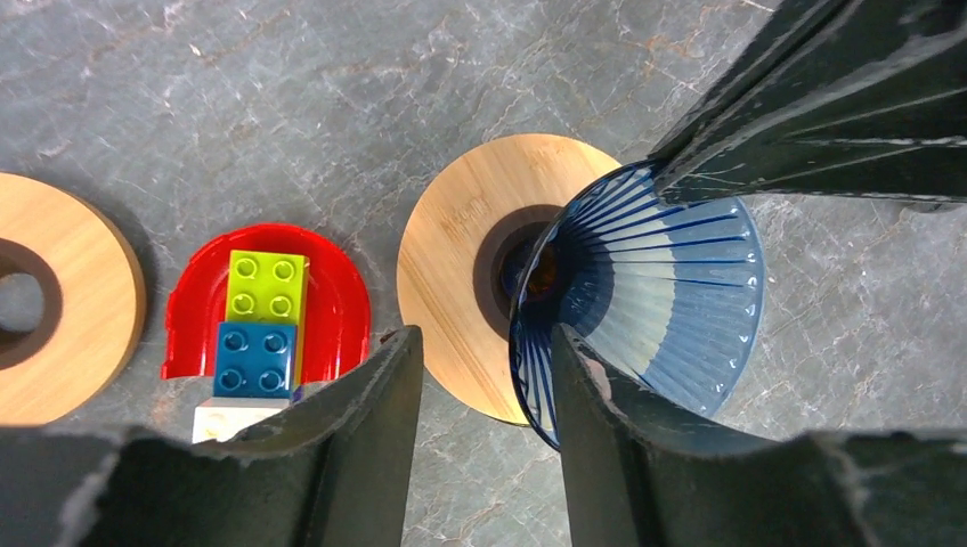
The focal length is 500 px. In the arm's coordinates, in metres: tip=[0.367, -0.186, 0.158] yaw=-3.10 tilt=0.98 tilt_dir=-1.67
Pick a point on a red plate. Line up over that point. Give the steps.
Red plate: at (331, 295)
Where the gripper would land: (462, 331)
Error right in the image: about -0.057 m
Error up in the image: about 0.017 m
Image right, in the arm's axes = (cos(yaw), sin(yaw)) = (cos(-3.10), sin(-3.10)) = (-0.999, -0.042)
Image up, in the arm's axes = (-sin(yaw), cos(yaw)) = (0.042, -0.999)
Move = error right * image right + error up * image up = -0.057 * (-0.999, -0.042) + 0.017 * (0.042, -0.999) = (0.058, -0.015) m
Target = tip + move = (0.367, -0.186) + (0.058, -0.015) = (0.425, -0.201) m
Length of the move = sqrt(0.058^2 + (-0.015)^2) = 0.060 m
Lined up to begin with (within 0.02 m)? 0.060 >= 0.02, so no
